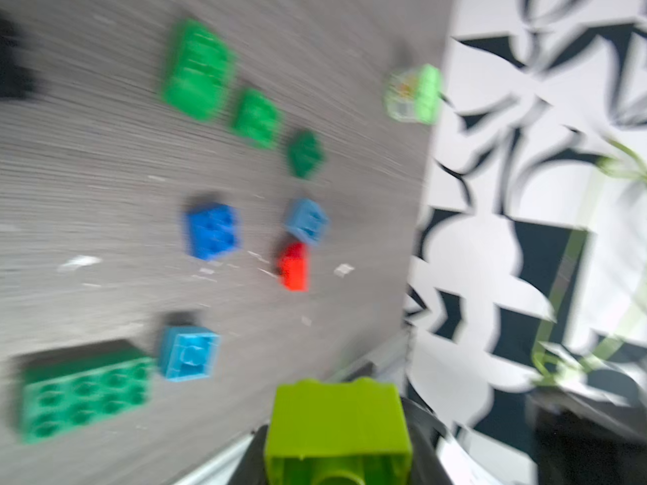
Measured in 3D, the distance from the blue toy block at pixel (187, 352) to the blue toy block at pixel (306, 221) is 15.7 centimeters.
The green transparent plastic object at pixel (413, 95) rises 5.3 centimeters from the table.
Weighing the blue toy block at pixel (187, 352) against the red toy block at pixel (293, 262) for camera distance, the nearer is the blue toy block.
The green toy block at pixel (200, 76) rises 2.2 centimeters from the table.
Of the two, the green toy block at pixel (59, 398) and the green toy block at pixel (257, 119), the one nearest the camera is the green toy block at pixel (59, 398).
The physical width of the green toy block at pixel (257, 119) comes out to 3.7 centimeters.
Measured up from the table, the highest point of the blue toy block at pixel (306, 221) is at 2.4 centimeters.
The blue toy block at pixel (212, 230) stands 2.3 centimeters high.
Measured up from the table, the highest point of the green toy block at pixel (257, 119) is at 2.2 centimeters.
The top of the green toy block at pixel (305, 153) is 2.2 centimeters above the table.
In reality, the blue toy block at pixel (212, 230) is 3.5 centimeters wide.
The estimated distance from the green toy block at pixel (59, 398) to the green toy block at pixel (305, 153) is 24.8 centimeters.
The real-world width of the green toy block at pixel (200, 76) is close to 3.9 centimeters.
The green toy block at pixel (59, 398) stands 2.3 centimeters high.
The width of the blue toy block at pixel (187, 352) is 4.0 centimeters.
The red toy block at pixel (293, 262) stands 2.8 centimeters high.
